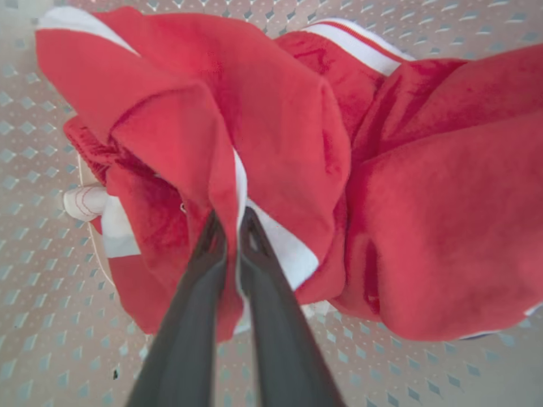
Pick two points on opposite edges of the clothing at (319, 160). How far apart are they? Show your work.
Real size ≈ 14.6 cm
Edges: (318, 300), (321, 21)
Size in the image = sqrt((321 - 318)^2 + (300 - 21)^2) = 279 px
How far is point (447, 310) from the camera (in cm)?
10.5
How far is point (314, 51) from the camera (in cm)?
14.7
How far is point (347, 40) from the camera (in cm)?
14.5
